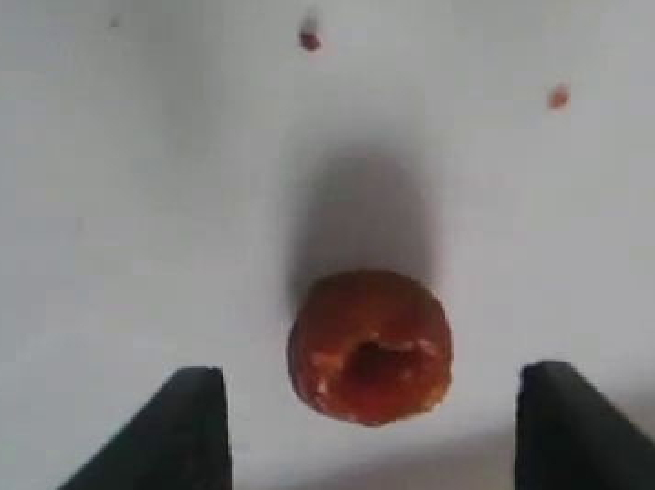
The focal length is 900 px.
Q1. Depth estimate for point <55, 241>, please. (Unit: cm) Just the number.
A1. 14.5

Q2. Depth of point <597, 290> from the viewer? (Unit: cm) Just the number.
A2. 15.8

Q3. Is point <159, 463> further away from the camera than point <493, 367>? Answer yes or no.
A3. no

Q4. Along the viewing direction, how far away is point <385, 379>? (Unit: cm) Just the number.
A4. 13.5

